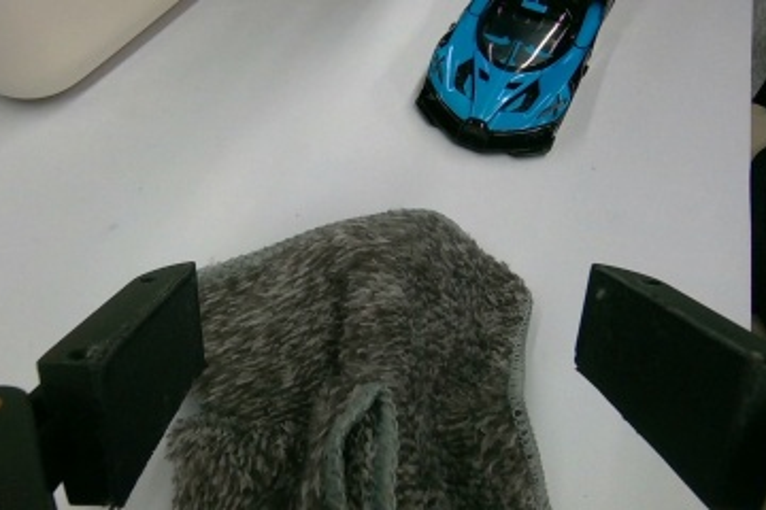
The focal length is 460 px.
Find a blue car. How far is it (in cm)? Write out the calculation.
Location: (509, 58)
Opposite edges: (444, 38), (575, 87)
Size in the image = sqrt((575 - 444)**2 + (87 - 38)**2) = 140 px
Actual size ~ 6.5 cm
Distance = focal length * actual size / size in the image = 460 * 6.5 / 140 = 21.4 cm
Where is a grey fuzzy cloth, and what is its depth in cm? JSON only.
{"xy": [362, 415], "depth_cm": 9.6}
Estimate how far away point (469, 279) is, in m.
0.15
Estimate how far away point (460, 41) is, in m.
0.22
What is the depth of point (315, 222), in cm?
20.1
